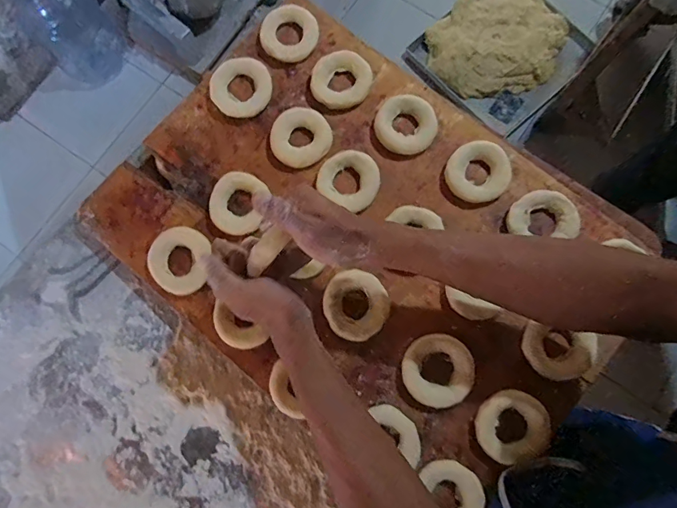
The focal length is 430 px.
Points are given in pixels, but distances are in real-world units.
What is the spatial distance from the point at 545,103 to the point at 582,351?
4.237 ft

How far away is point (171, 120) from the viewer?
1.819 ft

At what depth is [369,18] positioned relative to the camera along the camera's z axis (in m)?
1.716

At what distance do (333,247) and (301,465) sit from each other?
0.281 meters

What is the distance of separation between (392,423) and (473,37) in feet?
4.781

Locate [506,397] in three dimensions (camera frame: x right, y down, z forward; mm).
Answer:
(186, 160, 488)

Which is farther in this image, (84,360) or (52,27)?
(52,27)

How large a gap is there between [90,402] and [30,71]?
1.516 meters

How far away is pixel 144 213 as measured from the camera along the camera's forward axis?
529mm

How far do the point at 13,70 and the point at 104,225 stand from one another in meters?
1.382

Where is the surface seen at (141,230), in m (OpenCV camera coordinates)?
(-0.245, -0.029, 0.526)

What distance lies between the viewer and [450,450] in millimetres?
478

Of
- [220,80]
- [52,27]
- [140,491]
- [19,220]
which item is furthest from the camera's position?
[19,220]

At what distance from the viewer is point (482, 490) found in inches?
18.11

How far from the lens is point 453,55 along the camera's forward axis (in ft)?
5.010

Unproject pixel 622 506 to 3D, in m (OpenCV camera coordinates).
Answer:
(0.279, 0.249, 0.435)

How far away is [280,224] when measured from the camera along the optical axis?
1.180ft

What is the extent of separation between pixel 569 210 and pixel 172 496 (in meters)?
0.571

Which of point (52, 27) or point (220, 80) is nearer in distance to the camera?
point (220, 80)

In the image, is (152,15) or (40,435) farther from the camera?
(152,15)

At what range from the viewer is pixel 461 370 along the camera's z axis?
49.1 cm

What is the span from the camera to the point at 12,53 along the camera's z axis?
142.6cm

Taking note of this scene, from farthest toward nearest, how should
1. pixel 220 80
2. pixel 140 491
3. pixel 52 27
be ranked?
pixel 52 27 → pixel 220 80 → pixel 140 491
